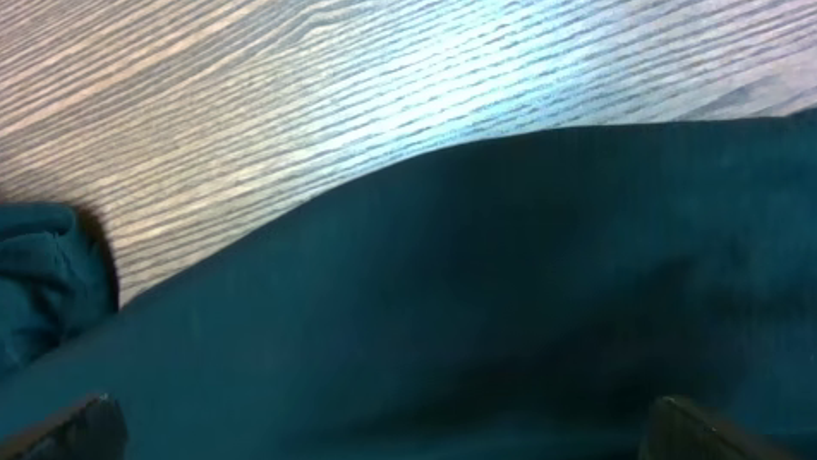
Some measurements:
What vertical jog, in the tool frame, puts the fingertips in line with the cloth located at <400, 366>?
Down 3.2in.

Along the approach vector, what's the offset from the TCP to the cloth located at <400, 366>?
Approximately 4.5in.

